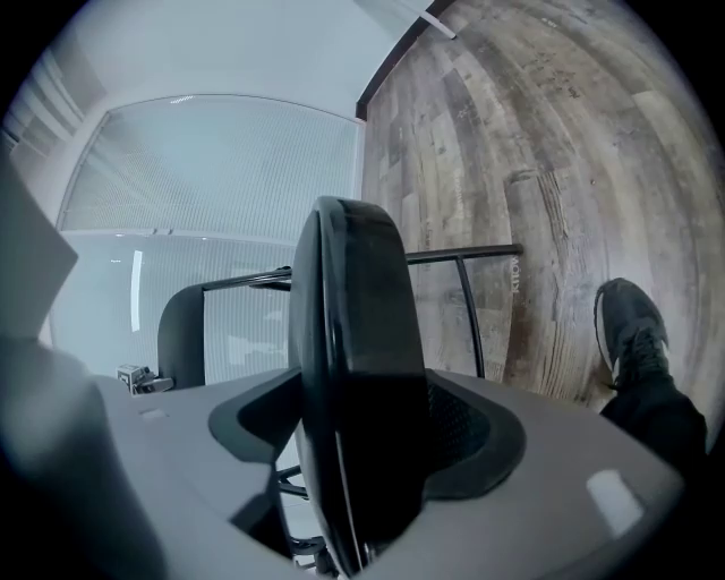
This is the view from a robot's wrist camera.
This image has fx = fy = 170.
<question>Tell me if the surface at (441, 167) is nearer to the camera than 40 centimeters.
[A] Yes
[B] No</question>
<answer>B</answer>
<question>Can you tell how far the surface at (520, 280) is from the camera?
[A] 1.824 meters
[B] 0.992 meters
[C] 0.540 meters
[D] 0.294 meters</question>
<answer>D</answer>
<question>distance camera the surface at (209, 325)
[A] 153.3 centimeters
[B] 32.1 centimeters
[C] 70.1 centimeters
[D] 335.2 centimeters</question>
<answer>C</answer>
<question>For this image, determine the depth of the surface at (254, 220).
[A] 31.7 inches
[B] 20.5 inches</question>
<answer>A</answer>
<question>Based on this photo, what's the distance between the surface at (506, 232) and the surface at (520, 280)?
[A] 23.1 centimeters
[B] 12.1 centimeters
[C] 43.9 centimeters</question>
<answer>B</answer>
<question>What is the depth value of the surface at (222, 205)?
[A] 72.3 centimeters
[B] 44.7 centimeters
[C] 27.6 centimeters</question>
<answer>A</answer>
